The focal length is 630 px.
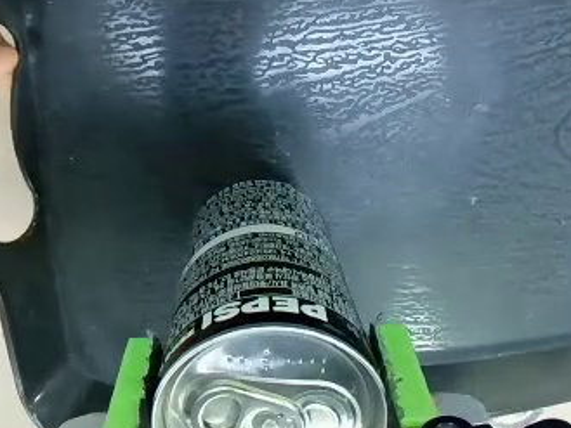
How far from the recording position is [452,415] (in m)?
0.12

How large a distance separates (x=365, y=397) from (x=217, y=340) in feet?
0.11

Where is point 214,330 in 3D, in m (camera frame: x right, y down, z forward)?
(-0.014, 0.024, 0.126)

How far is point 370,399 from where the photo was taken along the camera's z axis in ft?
0.41

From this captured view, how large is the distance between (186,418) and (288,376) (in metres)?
0.02

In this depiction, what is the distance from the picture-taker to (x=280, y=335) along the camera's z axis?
123mm

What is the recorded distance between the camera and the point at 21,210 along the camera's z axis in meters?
0.45

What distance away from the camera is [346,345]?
122 millimetres

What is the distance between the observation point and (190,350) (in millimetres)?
124

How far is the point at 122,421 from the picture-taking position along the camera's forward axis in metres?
0.12

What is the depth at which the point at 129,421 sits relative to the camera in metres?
0.12

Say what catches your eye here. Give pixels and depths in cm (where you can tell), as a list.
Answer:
- tray floor (360,64)
- can (255,343): 12.4 cm

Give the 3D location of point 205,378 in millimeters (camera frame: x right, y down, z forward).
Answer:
(-16, 33, 123)
